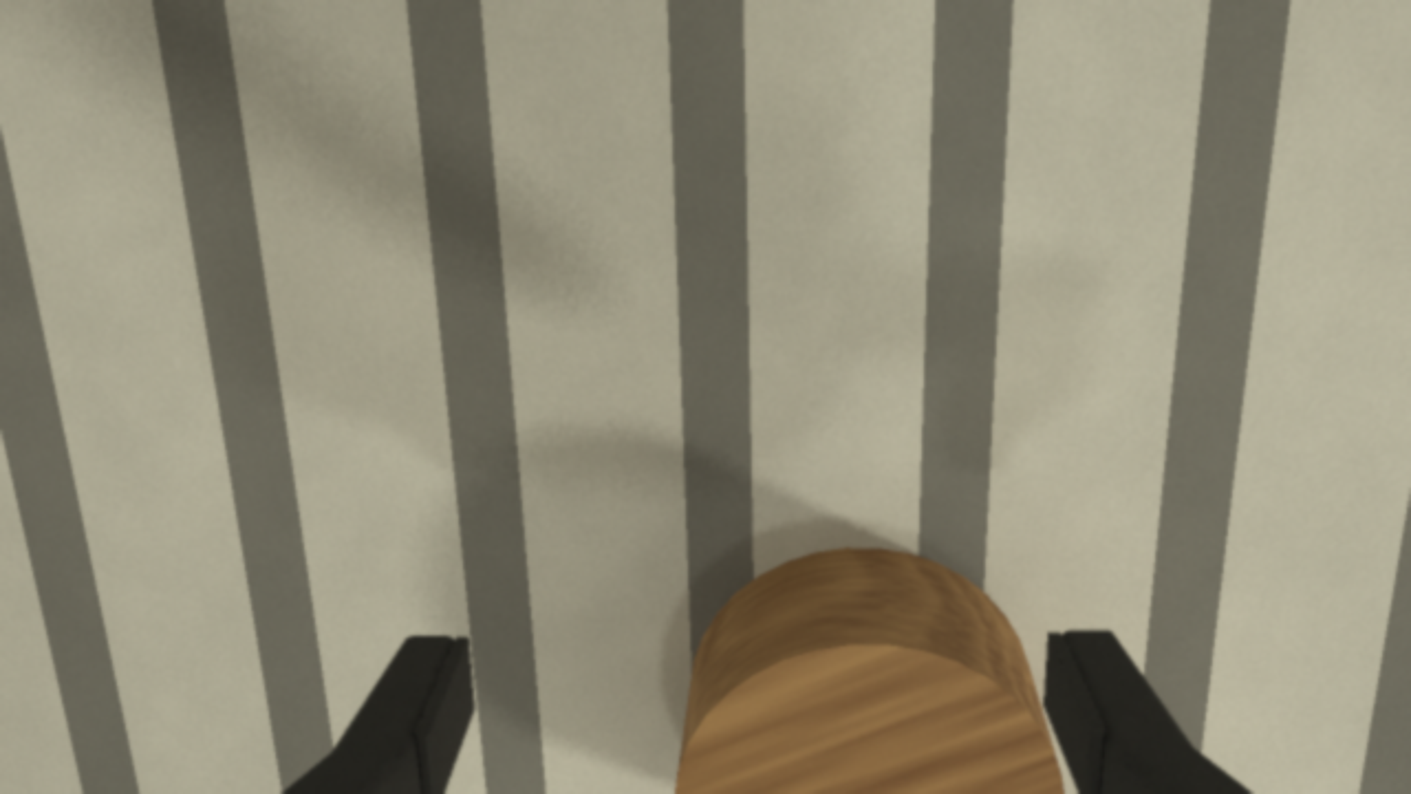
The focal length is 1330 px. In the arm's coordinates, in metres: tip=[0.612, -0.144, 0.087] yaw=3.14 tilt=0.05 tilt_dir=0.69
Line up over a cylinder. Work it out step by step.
Cylinder: pixel (863, 687)
Spot straight below the gripper: (767, 493)
Gap right in the picture: about 0.014 m
Gap up in the picture: about -0.016 m
Picture right, in the arm's axes = (cos(yaw), sin(yaw)) = (cos(3.14), sin(3.14)) = (-1.000, 0.002)
Picture up, in the arm's axes = (-sin(yaw), cos(yaw)) = (-0.002, -1.000)
Move = gap right * picture right + gap up * picture up = 0.014 * (-1.000, 0.002) + (-0.016) * (-0.002, -1.000) = (-0.014, 0.016) m
Target = tip + move = (0.612, -0.144) + (-0.014, 0.016) = (0.598, -0.128) m
Distance to move = sqrt((-0.014)^2 + 0.016^2) = 0.021 m
Lined up already (within 0.02 m)? 0.021 >= 0.02, so no
